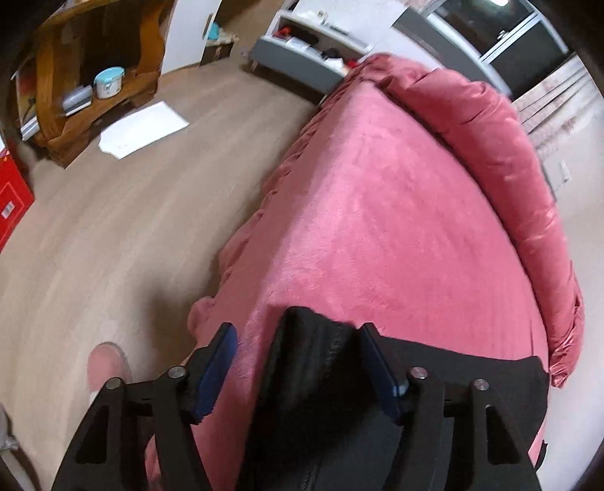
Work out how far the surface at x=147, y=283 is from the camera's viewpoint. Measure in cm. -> The camera is 46.8 cm from the surface at x=147, y=283.
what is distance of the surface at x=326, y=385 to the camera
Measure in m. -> Roughly 0.097 m from the viewpoint.
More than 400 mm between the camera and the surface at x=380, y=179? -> no
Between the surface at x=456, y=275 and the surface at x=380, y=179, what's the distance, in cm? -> 11.0 cm
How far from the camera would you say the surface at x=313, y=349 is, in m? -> I'd say 0.102 m.
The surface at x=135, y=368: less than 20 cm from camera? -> no
